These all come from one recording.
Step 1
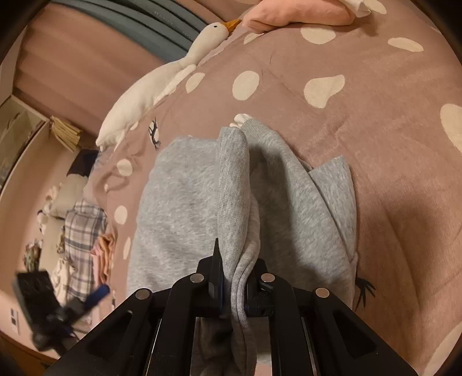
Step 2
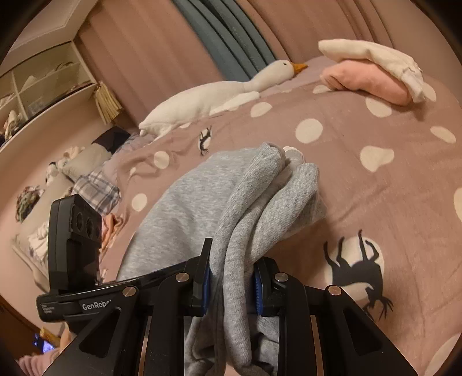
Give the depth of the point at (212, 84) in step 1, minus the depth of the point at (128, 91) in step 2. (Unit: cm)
-85.2 centimetres.
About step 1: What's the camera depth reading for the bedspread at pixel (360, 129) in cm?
12.5 centimetres.
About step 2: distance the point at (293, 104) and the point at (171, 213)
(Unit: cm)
41.3 centimetres.
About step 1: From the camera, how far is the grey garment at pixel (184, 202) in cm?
15.5 centimetres.
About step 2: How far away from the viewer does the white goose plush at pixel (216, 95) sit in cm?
64.3 centimetres.
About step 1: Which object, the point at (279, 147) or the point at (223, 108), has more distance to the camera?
The point at (223, 108).
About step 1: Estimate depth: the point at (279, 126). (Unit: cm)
20.7 centimetres.
